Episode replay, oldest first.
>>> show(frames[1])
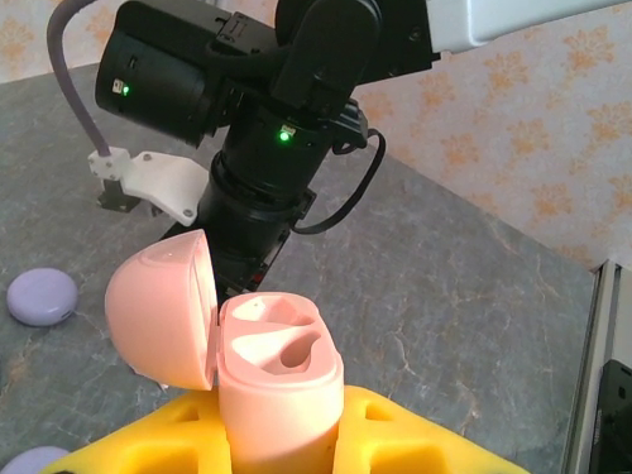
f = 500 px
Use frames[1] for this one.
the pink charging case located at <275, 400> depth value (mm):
70
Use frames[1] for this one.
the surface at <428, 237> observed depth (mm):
605
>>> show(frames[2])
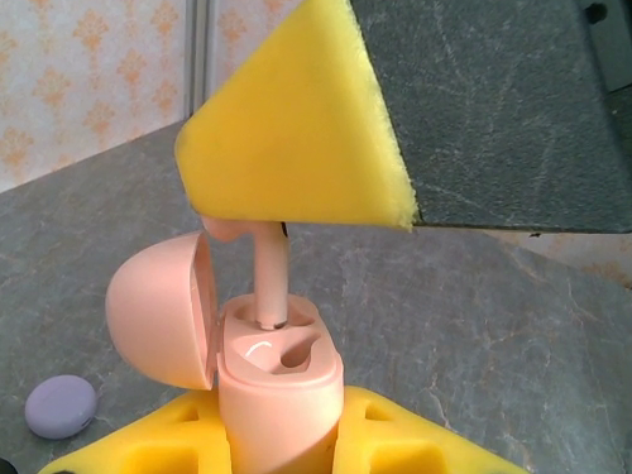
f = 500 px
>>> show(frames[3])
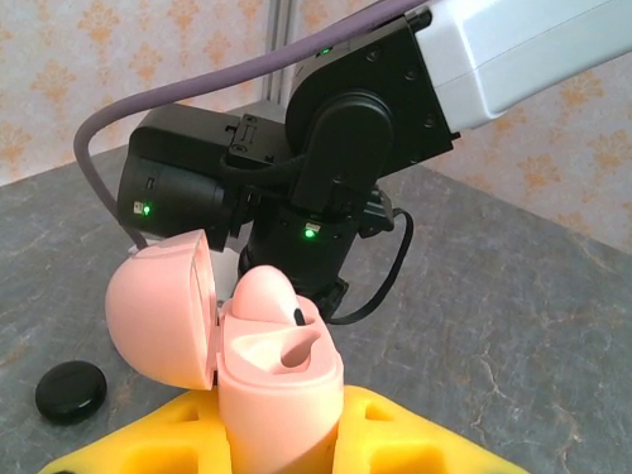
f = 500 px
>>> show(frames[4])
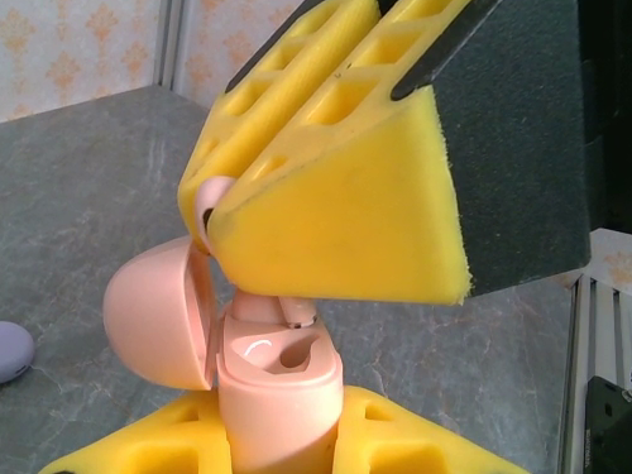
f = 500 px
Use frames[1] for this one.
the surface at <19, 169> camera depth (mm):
467
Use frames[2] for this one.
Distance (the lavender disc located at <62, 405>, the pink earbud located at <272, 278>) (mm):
334
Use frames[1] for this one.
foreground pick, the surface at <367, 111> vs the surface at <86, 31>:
surface at <86, 31>
